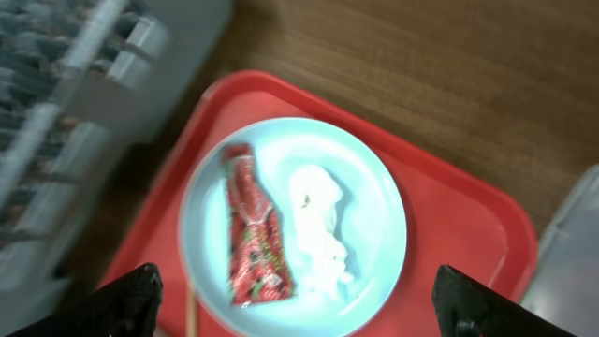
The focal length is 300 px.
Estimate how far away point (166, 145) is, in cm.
29.1
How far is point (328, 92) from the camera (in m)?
0.275
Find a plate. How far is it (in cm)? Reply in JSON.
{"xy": [292, 141], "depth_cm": 26.0}
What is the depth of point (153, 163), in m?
0.291
